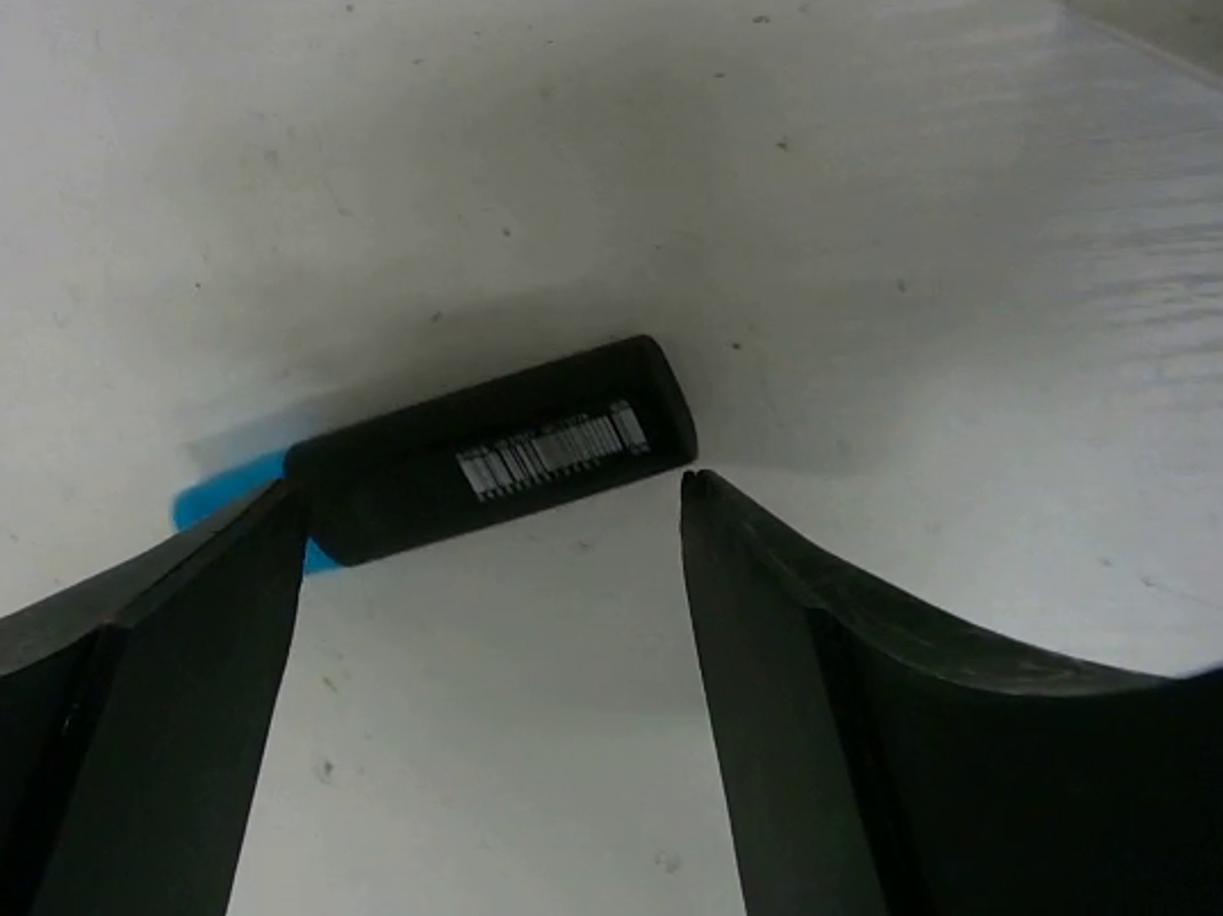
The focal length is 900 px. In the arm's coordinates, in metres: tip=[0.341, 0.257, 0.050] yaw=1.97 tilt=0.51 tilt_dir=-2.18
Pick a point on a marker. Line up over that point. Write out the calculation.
Marker: at (486, 450)
Going straight down, the gripper lands at: (506, 467)
Offset right in the picture ≈ -0.003 m
Offset up in the picture ≈ 0.003 m
Picture right, in the arm's axes = (cos(yaw), sin(yaw)) = (cos(1.97), sin(1.97)) = (-0.389, 0.921)
Picture up, in the arm's axes = (-sin(yaw), cos(yaw)) = (-0.921, -0.389)
Move = offset right × picture right + offset up × picture up = -0.003 × (-0.389, 0.921) + 0.003 × (-0.921, -0.389) = (-0.002, -0.004) m
Target = tip + move = (0.341, 0.257) + (-0.002, -0.004) = (0.339, 0.253) m
Distance to move = √((-0.002)² + (-0.004)²) = 0.004 m
Lined up to begin with (within 0.02 m)? 0.004 < 0.02, so yes
